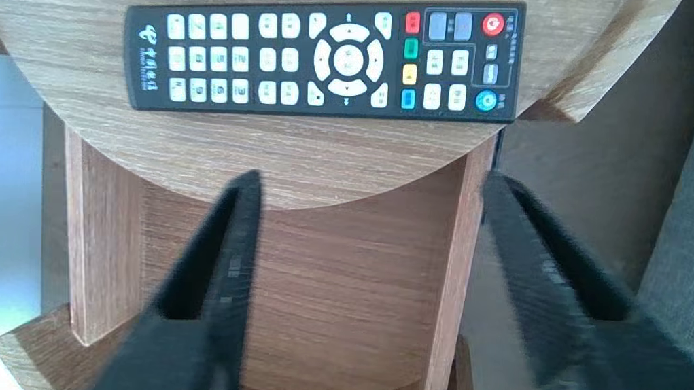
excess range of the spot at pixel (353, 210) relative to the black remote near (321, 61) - 13 centimetres
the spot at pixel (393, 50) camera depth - 19 centimetres
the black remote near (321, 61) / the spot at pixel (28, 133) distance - 92 centimetres
